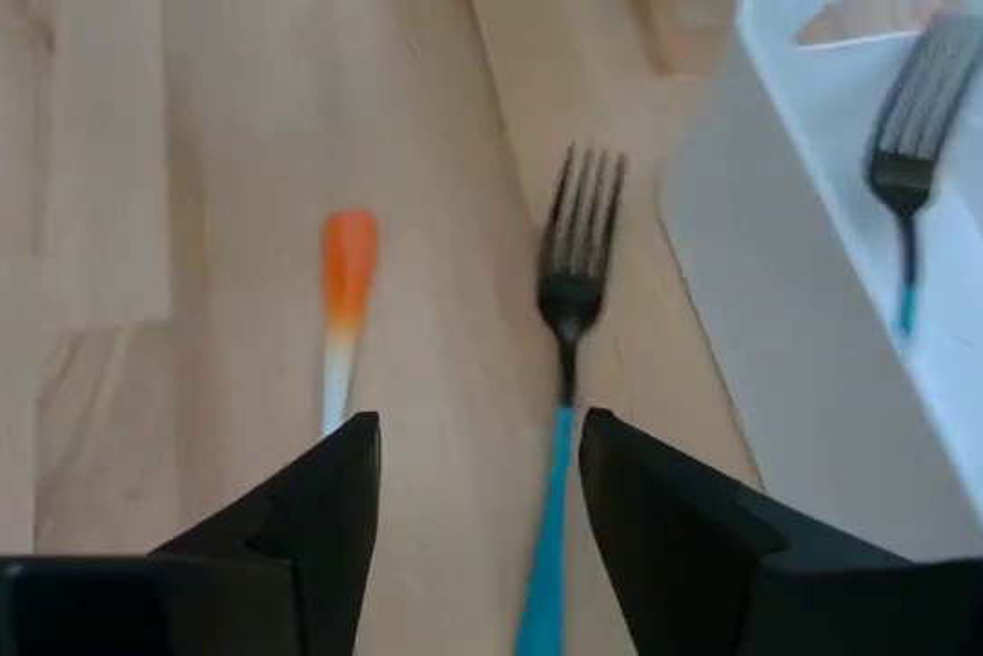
[request] The blue-handled fork at <587, 203> is where the orange-tipped utensil at <352, 226> has to end up. Which way does it move, left or right?
[reply] Right
[request] On the image's horizontal axis, does the white bin at <878, 425> fall left or right of the blue handle at <541, 622>?
[reply] Right
[request] From the blue handle at <541, 622>, is the orange-tipped utensil at <352, 226> down or up in the frame?
[reply] Up
[request] Will the fingertips stop short of the blue-handled fork at <587, 203> if the gripper is pushed forward 6.2 cm? Return a boolean.
[reply] True
[request] From the camera's point of view, does the white bin at <878, 425> need to move closer or farther to get to the orange-tipped utensil at <352, 226>?
[reply] Farther
[request] Up or down: which image direction moves the gripper toward the blue-handled fork at <587, 203>?
[reply] Up
